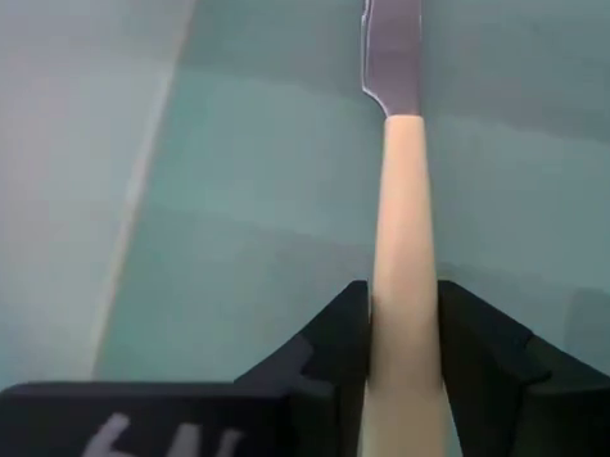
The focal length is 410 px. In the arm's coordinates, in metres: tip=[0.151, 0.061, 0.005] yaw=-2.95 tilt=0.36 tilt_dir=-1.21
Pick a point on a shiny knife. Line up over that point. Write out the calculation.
Shiny knife: pixel (403, 420)
Going straight down, the gripper lands at: (402, 299)
Error right in the picture ≈ 0.000 m
Error up in the picture ≈ -0.022 m
Picture right, in the arm's axes = (cos(yaw), sin(yaw)) = (cos(-2.95), sin(-2.95)) = (-0.982, -0.190)
Picture up, in the arm's axes = (-sin(yaw), cos(yaw)) = (0.190, -0.982)
Move = error right · picture right + error up · picture up = 0.000 · (-0.982, -0.190) + (-0.022) · (0.190, -0.982) = (-0.004, 0.022) m
Goal = tip + move = (0.151, 0.061) + (-0.004, 0.022) = (0.147, 0.083) m
Length of the move = √((-0.004)² + 0.022²) = 0.022 m
Lined up to begin with (within 0.02 m)? 0.022 ≥ 0.02, so no
